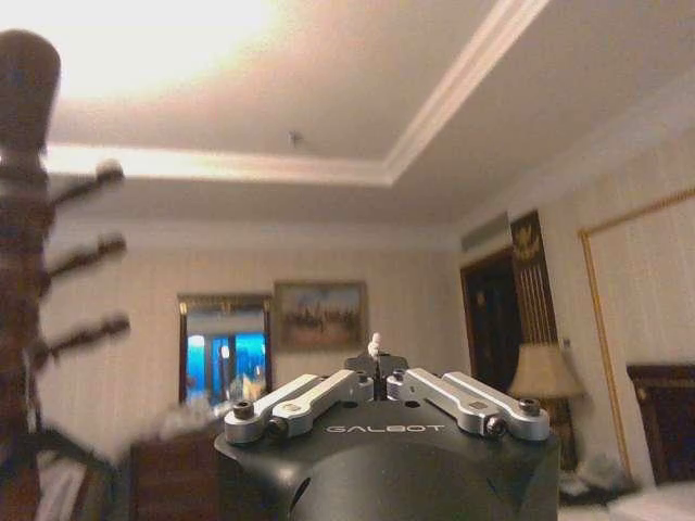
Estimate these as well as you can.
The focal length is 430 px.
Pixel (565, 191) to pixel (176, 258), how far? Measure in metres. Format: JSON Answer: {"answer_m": 2.99}
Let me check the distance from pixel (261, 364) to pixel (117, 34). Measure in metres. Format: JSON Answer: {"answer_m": 2.51}
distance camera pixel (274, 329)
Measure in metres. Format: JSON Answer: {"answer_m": 3.62}
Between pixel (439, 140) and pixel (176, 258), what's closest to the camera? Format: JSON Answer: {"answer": "pixel (439, 140)"}
